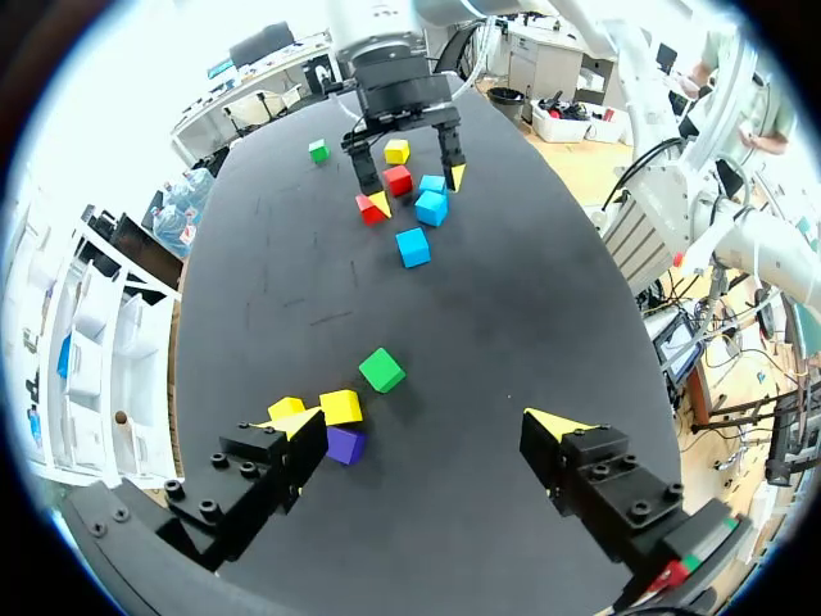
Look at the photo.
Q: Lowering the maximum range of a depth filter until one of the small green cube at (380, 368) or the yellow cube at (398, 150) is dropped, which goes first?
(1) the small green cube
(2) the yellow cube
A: 2
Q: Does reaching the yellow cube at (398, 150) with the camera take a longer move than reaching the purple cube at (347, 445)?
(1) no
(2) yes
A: 2
